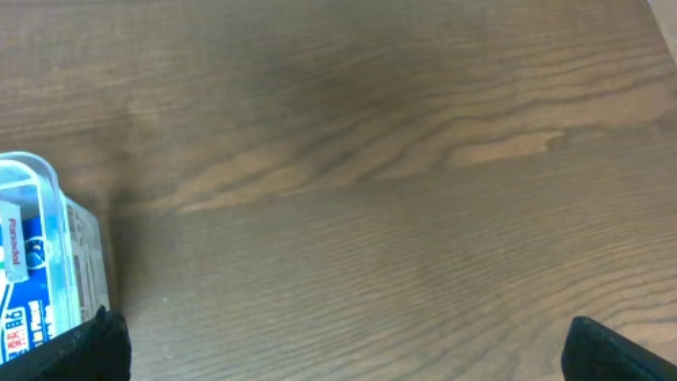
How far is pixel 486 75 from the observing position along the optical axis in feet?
1.35

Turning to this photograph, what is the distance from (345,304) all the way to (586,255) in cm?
21.7

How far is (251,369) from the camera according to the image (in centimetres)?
31.8

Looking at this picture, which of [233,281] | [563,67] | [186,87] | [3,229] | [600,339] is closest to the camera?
[600,339]

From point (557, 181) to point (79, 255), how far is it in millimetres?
379

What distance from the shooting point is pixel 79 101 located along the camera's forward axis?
0.35 m

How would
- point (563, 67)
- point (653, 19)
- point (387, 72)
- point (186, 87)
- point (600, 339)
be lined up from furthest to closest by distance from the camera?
point (653, 19) > point (563, 67) > point (387, 72) > point (186, 87) > point (600, 339)

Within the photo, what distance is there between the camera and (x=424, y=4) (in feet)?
1.38

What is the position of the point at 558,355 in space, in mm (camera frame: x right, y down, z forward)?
(179, 134, 352)

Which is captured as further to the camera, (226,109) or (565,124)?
(565,124)

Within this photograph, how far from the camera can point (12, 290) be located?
27.7 centimetres

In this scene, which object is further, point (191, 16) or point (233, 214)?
point (191, 16)

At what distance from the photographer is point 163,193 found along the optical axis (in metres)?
0.34

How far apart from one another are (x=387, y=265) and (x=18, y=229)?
256 millimetres

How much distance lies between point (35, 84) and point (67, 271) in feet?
0.62

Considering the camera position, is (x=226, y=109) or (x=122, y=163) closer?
(x=122, y=163)

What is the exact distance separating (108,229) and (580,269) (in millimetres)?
385

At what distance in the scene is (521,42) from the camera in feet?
1.40

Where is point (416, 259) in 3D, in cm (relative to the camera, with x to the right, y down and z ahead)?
(6.3, 5.6, 35.6)

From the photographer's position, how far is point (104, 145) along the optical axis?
1.127 feet

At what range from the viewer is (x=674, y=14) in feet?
1.45

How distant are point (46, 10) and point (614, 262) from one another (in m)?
0.53

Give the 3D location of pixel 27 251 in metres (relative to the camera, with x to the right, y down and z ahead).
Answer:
(-0.202, 0.040, 0.287)
